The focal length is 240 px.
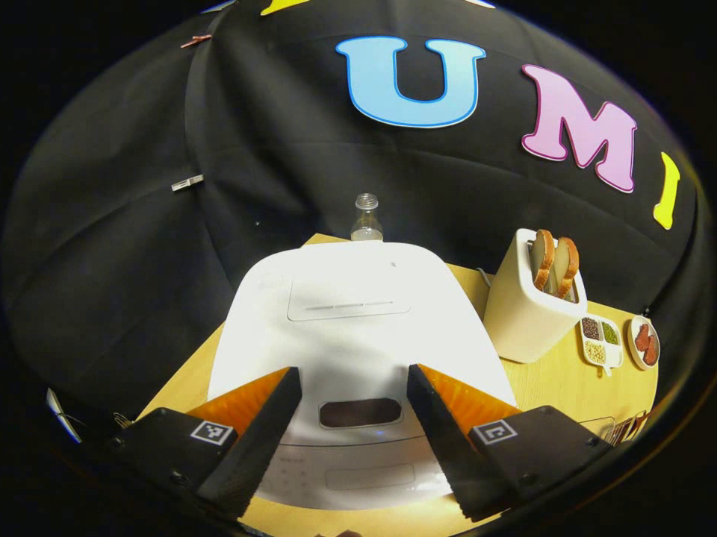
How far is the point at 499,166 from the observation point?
40.2 cm

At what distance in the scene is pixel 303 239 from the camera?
2.337ft

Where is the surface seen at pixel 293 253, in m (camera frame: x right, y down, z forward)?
(-0.077, -0.020, 0.275)

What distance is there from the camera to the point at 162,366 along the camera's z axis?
0.60 meters

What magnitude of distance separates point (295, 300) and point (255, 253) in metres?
0.65

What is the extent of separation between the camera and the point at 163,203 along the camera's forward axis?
0.52 metres

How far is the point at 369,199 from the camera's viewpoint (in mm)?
413

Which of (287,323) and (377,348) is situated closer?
(377,348)

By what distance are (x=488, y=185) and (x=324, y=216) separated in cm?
42.3

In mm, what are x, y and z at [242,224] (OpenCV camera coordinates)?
(-385, -168, 718)

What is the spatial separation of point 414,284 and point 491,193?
0.39 meters

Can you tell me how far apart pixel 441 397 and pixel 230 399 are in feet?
0.36

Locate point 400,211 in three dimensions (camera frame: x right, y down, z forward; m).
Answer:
(0.102, -0.156, 0.554)

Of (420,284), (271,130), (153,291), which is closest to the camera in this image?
(420,284)

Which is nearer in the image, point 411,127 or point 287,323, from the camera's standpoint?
point 287,323

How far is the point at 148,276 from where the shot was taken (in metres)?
0.53

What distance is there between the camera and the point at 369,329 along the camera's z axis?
0.18m

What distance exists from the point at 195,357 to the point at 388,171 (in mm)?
595

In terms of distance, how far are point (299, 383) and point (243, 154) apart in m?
0.69

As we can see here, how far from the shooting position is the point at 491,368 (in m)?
0.15

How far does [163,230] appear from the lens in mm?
549

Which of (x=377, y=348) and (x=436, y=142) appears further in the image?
(x=436, y=142)

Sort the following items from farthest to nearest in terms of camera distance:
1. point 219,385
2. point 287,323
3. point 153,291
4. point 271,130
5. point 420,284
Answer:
1. point 153,291
2. point 271,130
3. point 420,284
4. point 287,323
5. point 219,385
